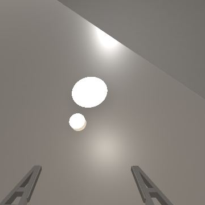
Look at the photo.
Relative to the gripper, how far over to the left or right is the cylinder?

Roughly 2 cm left.

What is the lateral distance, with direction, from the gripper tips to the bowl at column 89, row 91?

I'd say 1 cm right.

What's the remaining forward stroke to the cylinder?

23 cm in the pointing direction.

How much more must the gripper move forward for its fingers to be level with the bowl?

Looks like 30 cm.

